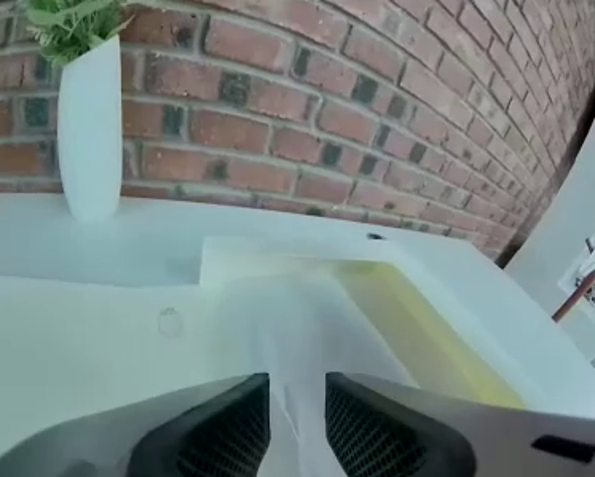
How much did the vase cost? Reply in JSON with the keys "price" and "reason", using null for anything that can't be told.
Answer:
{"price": null, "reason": "The photo doesn't show what the vase cost."}
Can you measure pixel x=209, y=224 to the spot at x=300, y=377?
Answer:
224 millimeters
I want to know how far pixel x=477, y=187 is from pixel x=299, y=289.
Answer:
656 millimeters
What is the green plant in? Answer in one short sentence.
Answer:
The green plant is in a tall white vase.
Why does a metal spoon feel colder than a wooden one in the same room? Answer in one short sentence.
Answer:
Metal conducts heat away from your hand faster than wood does.
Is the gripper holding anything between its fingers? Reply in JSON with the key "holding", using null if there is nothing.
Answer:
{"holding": null}
